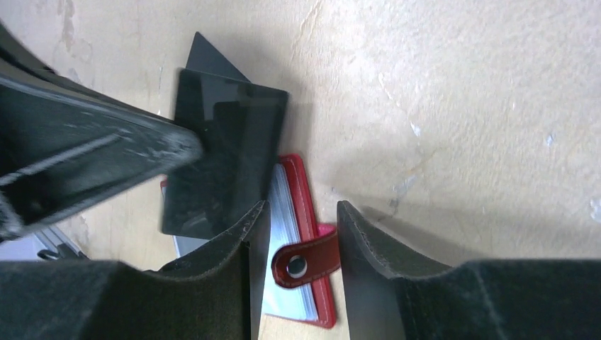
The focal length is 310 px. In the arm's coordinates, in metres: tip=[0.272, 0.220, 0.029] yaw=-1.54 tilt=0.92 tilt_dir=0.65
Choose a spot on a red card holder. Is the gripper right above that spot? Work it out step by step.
Red card holder: pixel (316, 248)
Going straight down, the gripper lands at: (326, 197)
Gap right in the image ≈ 0.010 m (measured parallel to the ground, though from here the point appears left of the landing spot)
Gap up in the image ≈ -0.017 m
Image right, in the arm's axes = (cos(yaw), sin(yaw)) = (cos(-1.54), sin(-1.54)) = (0.031, -1.000)
Image up, in the arm's axes = (-sin(yaw), cos(yaw)) = (1.000, 0.031)
Move = gap right × image right + gap up × image up = 0.010 × (0.031, -1.000) + (-0.017) × (1.000, 0.031) = (-0.017, -0.011) m
Goal = tip + move = (0.272, 0.220) + (-0.017, -0.011) = (0.255, 0.209) m
Distance to move = √((-0.017)² + (-0.011)²) = 0.02025 m
Lined up (within 0.02 m)? 0.02025 ≥ 0.02, so no
